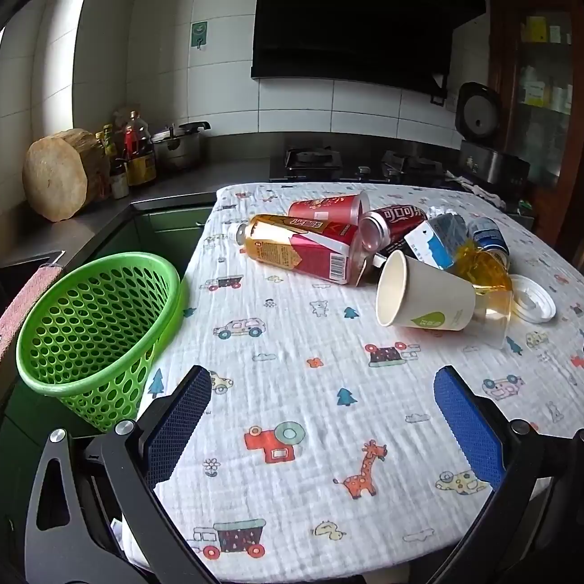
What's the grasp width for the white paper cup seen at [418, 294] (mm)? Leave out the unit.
57
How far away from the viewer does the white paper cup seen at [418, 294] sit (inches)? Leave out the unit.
8.7
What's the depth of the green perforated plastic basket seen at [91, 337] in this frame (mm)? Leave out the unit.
356
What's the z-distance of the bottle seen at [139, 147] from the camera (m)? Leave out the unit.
0.708
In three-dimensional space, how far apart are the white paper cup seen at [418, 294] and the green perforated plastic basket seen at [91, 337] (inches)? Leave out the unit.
20.1
